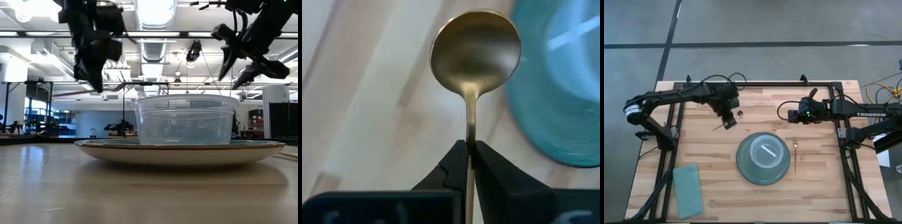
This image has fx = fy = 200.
How much farther away does point [391, 37] sit than the matt brass-toned metal spoon @ [475, 53]? (Unit: inches) 4.9
How far away does point [339, 64] sit from the point where this was shot? (Unit: inches) 8.1
Point [339, 64] to the matt brass-toned metal spoon @ [475, 53], how far? (Unit: inches) 6.8
Not the pixel distance, the real one: how far is point [391, 37] from point [442, 111]? (Unit: inches) 3.8
What's the length of the vector from point [418, 73] to point [418, 170]? (Unit: inches) 4.3
depth of point [459, 101]
(Unit: inches) 9.3
